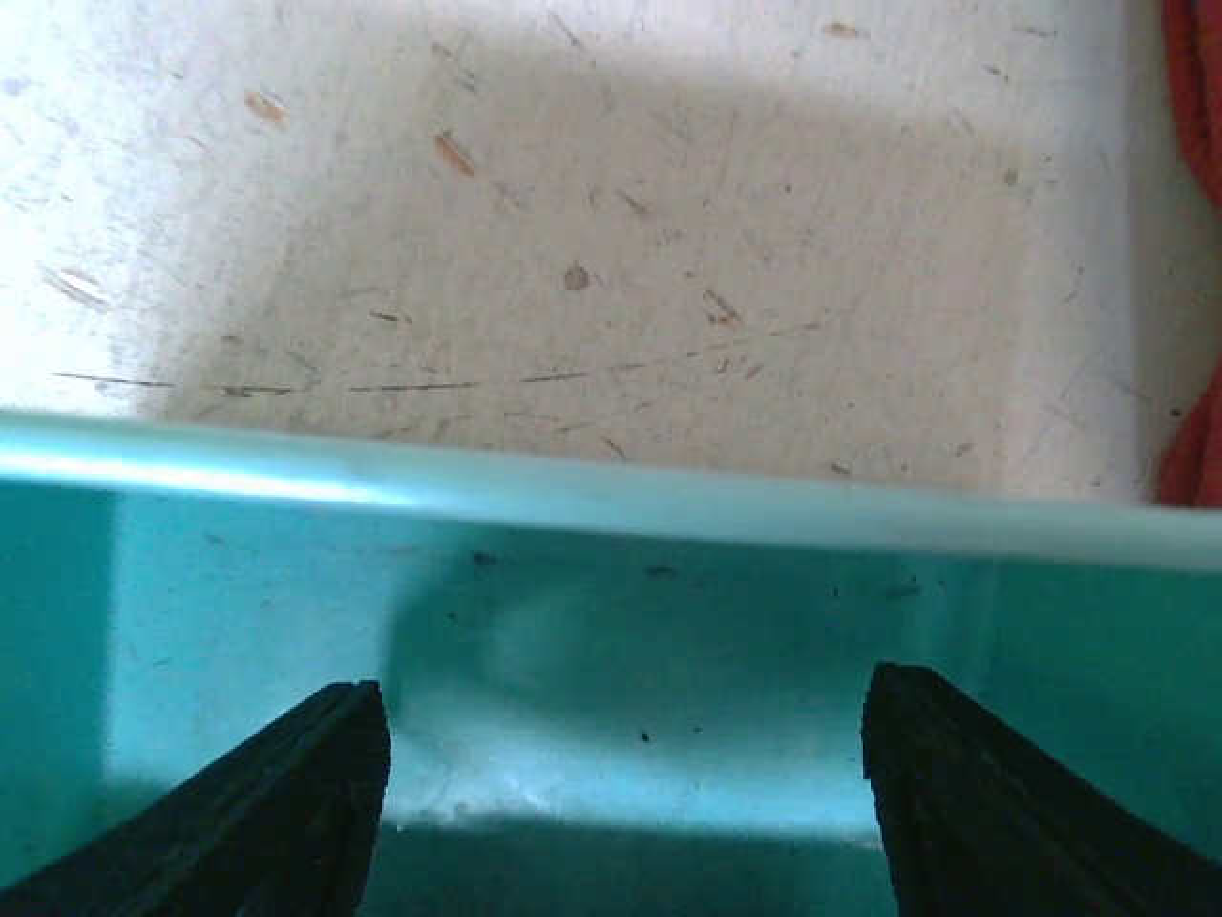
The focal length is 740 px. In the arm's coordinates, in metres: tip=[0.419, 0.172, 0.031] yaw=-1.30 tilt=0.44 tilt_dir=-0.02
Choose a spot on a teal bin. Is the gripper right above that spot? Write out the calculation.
Teal bin: at (621, 660)
Spot straight below the gripper: (602, 678)
Error right in the picture ≈ 0.003 m
Error up in the picture ≈ 0.002 m
Picture right, in the arm's axes = (cos(yaw), sin(yaw)) = (cos(-1.30), sin(-1.30)) = (0.267, -0.964)
Picture up, in the arm's axes = (-sin(yaw), cos(yaw)) = (0.964, 0.267)
Move = error right * picture right + error up * picture up = 0.003 * (0.267, -0.964) + 0.002 * (0.964, 0.267) = (0.003, -0.002) m
Goal = tip + move = (0.419, 0.172) + (0.003, -0.002) = (0.422, 0.170) m
Length of the move = sqrt(0.003^2 + (-0.002)^2) = 0.004 m
Lined up (within 0.02 m)? 0.004 < 0.02, so yes
